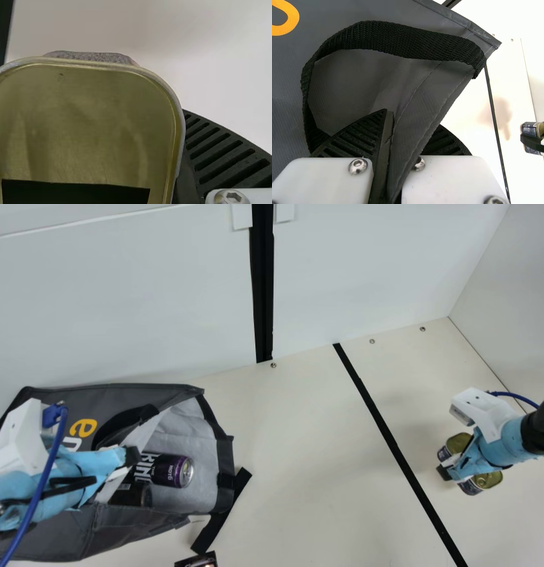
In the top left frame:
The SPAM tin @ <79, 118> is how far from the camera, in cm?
The SPAM tin @ <79, 118> sits about 7.9 centimetres away.

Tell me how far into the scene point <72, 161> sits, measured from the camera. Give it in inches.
Depth: 3.2 inches.

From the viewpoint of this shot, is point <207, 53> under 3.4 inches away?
No.

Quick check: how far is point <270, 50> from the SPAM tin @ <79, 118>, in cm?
Around 15.8 centimetres.

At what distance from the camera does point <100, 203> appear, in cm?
The depth is 8.4 centimetres.

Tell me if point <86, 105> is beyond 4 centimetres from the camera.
Yes.

